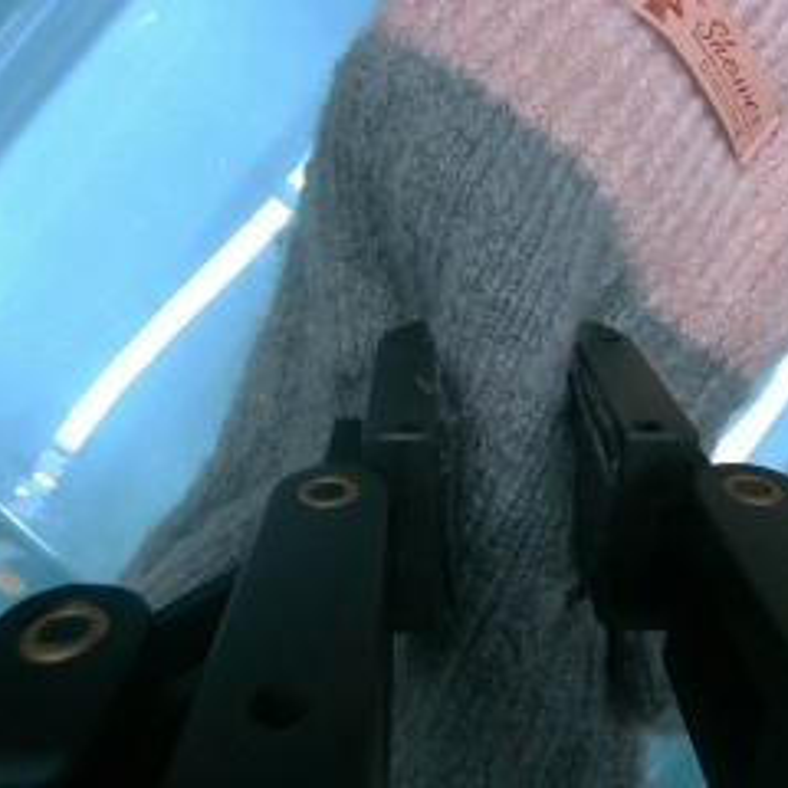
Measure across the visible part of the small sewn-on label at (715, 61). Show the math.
True span ≈ 1.1 cm
Edge pixels: (693, 77), (747, 39)
Span in pixels = √((747 - 693)² + (77 - 39)²) = 66 px
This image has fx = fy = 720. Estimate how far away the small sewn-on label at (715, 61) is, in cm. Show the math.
Distance = focal length × true span / span in pixels = 720 × 1.1 / 66 = 12.0 cm
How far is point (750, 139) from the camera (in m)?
0.116
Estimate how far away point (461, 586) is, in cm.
9.6
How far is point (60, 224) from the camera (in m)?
0.195
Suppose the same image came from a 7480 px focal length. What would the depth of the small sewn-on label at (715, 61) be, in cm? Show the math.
Distance = focal length × true span / span in pixels = 7480 × 1.1 / 66 = 124.7 cm
